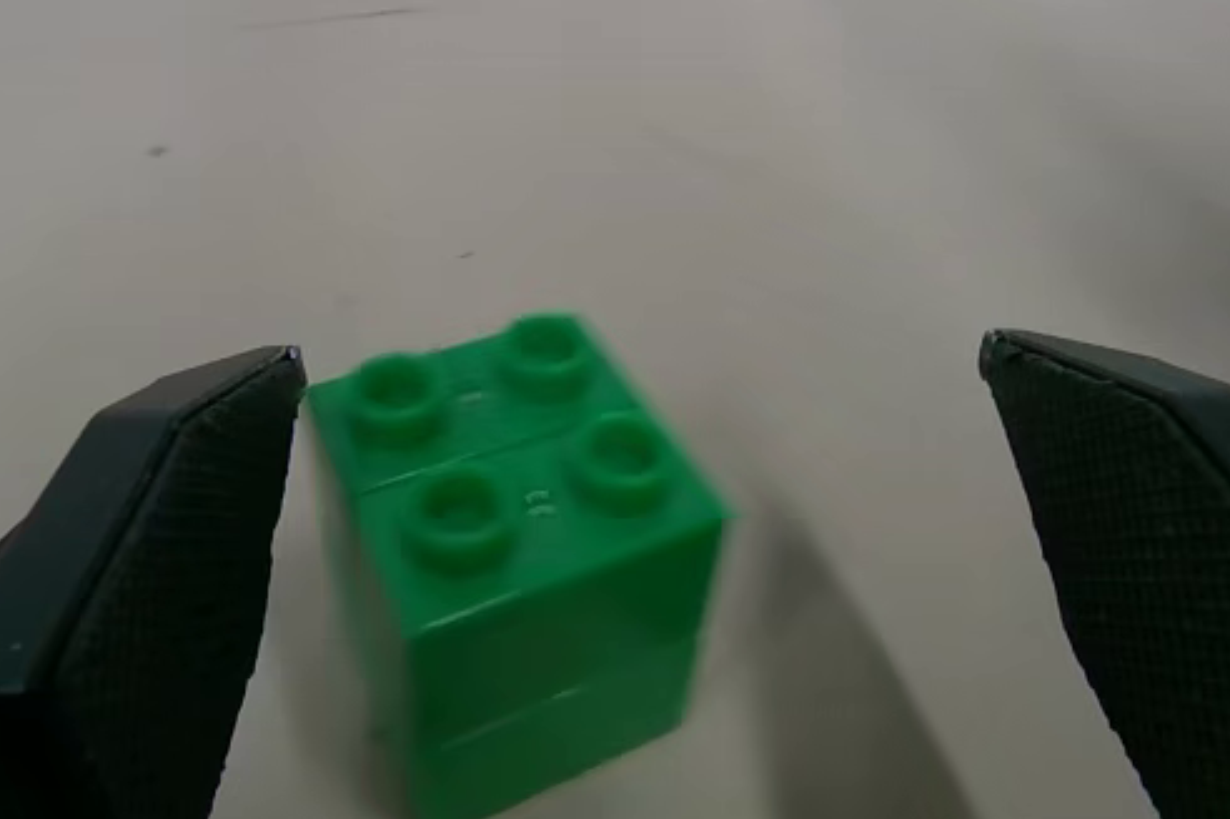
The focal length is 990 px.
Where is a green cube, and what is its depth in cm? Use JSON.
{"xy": [524, 532], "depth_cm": 9.5}
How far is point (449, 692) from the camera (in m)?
0.092
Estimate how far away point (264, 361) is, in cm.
10.2
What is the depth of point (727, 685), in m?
0.120
